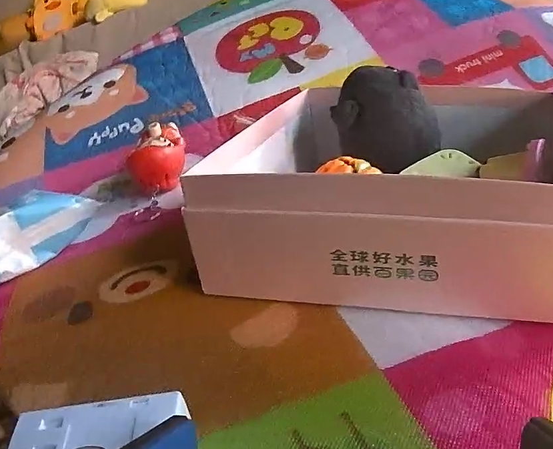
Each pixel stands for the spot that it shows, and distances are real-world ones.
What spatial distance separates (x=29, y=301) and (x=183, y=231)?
11.9 cm

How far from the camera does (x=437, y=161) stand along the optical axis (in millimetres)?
308

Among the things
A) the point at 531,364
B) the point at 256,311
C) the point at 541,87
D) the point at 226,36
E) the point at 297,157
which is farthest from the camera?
the point at 226,36

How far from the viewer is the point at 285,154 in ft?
1.20

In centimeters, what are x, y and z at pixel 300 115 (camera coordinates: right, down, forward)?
(1.7, -8.5, 37.9)

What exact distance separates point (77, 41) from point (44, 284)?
1.36m

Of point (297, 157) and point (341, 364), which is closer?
point (341, 364)

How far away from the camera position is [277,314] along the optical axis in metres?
0.24

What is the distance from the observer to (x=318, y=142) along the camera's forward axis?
1.292 feet

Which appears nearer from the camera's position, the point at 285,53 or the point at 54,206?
the point at 54,206

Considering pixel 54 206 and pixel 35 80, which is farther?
pixel 35 80

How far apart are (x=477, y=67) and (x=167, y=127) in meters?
0.33

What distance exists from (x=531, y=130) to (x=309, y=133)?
0.17 meters

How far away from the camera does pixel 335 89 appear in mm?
384

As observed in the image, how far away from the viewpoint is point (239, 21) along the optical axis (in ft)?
2.10

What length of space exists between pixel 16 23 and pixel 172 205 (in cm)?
161.0

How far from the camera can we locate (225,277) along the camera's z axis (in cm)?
25.7

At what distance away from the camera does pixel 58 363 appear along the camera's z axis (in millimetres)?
237

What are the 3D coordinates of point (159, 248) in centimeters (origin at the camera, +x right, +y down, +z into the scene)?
(-8.0, 1.5, 33.3)

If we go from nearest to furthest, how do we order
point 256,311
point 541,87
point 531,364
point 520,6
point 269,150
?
point 531,364 → point 256,311 → point 269,150 → point 541,87 → point 520,6

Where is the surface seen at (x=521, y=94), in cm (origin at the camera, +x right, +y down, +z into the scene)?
(17.6, -10.3, 33.0)

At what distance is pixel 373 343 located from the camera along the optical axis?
21.1cm

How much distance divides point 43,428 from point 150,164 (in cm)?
26.9
